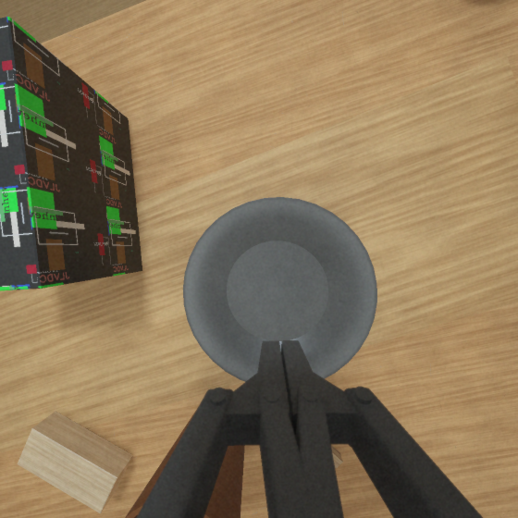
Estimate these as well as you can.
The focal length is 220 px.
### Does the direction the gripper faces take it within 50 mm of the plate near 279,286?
Yes.

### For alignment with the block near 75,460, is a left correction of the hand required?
Yes.

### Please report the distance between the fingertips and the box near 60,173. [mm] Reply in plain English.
My estimate: 181 mm.

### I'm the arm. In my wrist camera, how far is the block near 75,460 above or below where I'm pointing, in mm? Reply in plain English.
About 197 mm down.

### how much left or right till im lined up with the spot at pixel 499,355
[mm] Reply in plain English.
Approximately 216 mm to the right.

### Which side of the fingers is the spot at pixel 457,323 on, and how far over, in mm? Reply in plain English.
Roughly 179 mm to the right for the spot at pixel 457,323.

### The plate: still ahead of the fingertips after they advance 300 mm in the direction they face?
No.

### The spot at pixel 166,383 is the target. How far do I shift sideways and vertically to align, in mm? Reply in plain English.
Shift 106 mm to the left and 136 mm down.

